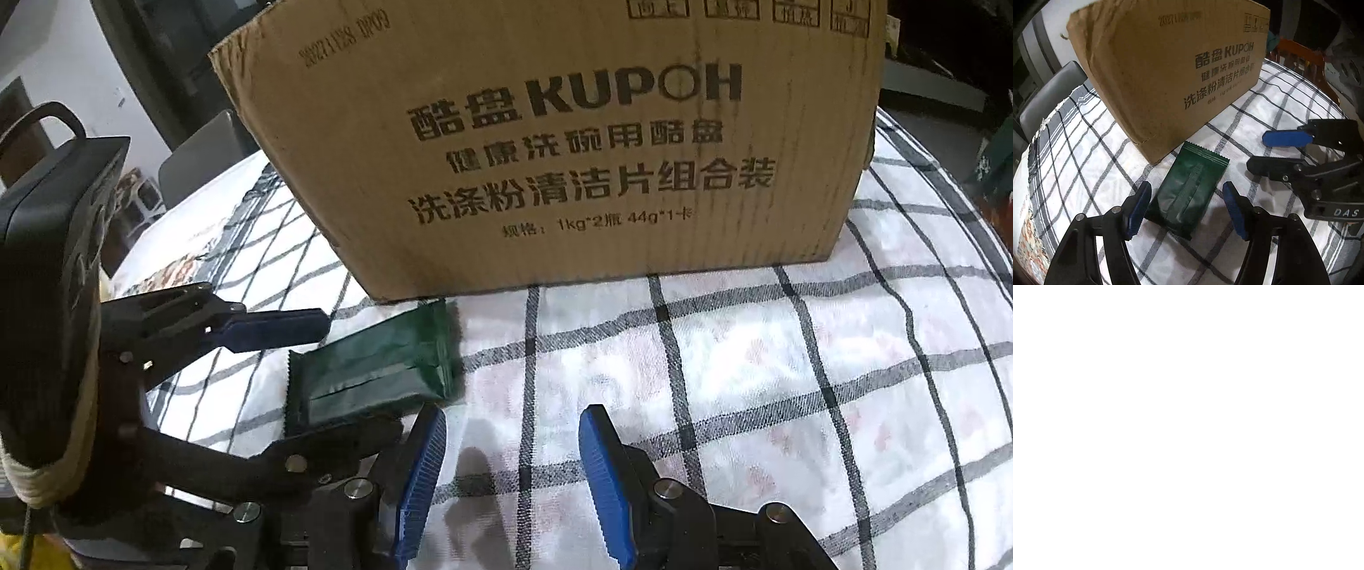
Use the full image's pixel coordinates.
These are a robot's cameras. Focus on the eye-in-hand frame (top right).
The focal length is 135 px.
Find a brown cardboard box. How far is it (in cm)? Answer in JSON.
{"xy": [1171, 74], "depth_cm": 8.0}
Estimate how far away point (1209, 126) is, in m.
0.168
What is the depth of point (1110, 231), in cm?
5.5
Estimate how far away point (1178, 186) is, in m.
0.122
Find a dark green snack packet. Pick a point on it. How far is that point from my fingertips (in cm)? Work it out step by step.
Where the fingertips would meet: pixel (1186, 184), depth ≈ 13.1 cm
Dark green snack packet: pixel (1188, 191), depth ≈ 11.9 cm
Ahead = object depth - fingertip depth = 11.9 - 13.1 = -1.2 cm
Right of the fingertips ≈ 0.2 cm
Down from the fingertips ≈ 0.4 cm
Distance = √(ahead² + right² + down²) = √((-1.2)² + 0.2² + 0.4²) = 1.3 cm
